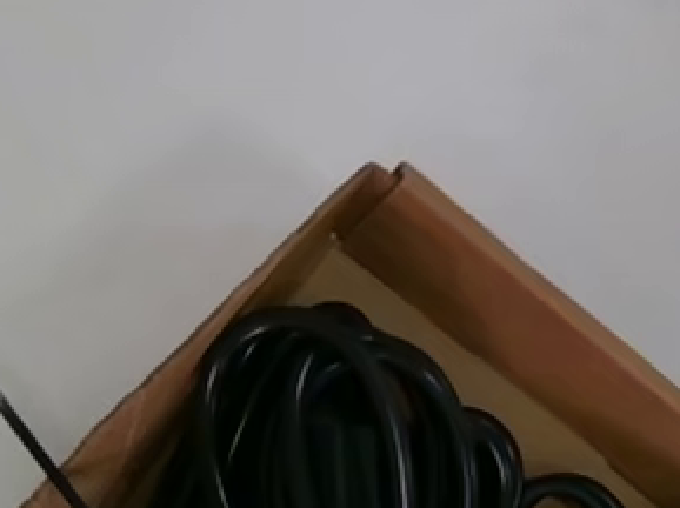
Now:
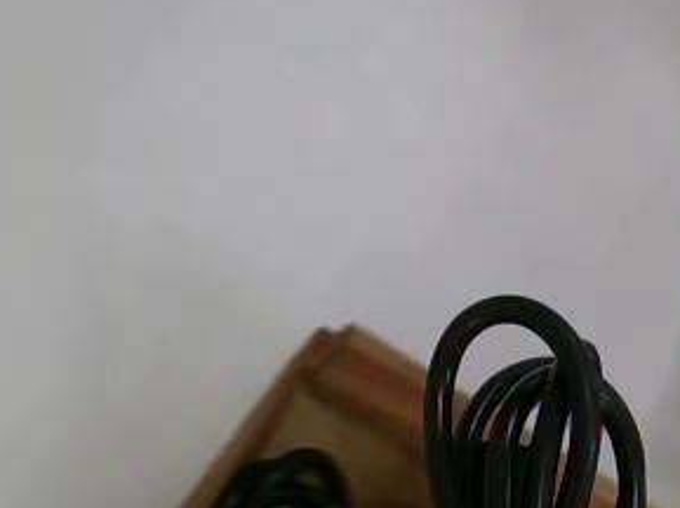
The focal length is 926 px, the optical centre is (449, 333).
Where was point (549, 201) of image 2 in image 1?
[621, 92]
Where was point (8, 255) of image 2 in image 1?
[41, 52]
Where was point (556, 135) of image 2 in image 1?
[637, 25]
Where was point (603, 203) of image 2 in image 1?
[678, 104]
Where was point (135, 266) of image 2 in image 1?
[176, 87]
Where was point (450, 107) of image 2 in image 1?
out of view
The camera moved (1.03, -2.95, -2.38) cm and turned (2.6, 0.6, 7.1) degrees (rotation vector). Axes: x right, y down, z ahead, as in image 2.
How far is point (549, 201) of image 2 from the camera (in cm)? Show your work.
In image 1: (621, 92)
Lens distortion: small
Corrected for the turn = (621, 92) rotated by (-2.6, -0.6, -7.1) degrees = (581, 118)
Parallax in y = 118 - 201 = -83 px
Pixels from centre = 118 - 333 = -215 px
Depth = (focal length * move down - pixels from centre * move ahead) / parallax = (926 * (-2.95) - (-215) * (-2.38)) / (-83) = (-2731.7 - 511.7) / (-83) = -3243.4 / (-83) = 39.1 cm
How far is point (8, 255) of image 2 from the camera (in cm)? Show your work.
In image 1: (41, 52)
Lens distortion: small
Corrected for the turn = (41, 52) rotated by (-2.6, -0.6, -7.1) degrees = (5, 148)
Parallax in y = 148 - 255 = -107 px
Pixels from centre = 148 - 333 = -185 px
Depth = (focal length * move down - pixels from centre * move ahead) / parallax = (926 * (-2.95) - (-185) * (-2.38)) / (-107) = (-2731.7 - 440.3) / (-107) = -3172 / (-107) = 29.6 cm
